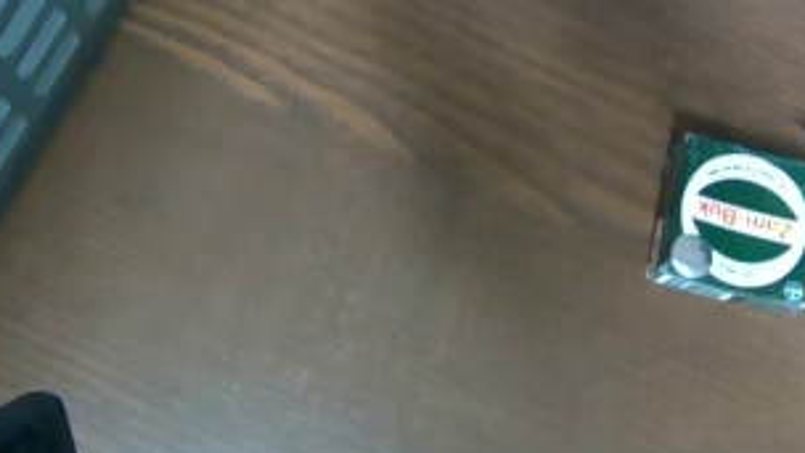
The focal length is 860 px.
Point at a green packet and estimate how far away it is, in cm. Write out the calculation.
Position in the image: (737, 200)
Endpoints: (725, 297), (753, 151)
Size in the image = sqrt((753 - 725)^2 + (297 - 151)^2) = 149 px
Physical size: about 6.2 cm
Depth = focal length * physical size / size in the image = 860 * 6.2 / 149 = 35.8 cm
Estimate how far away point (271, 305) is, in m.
0.352
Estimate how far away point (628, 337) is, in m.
0.365
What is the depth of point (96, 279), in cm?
34.7
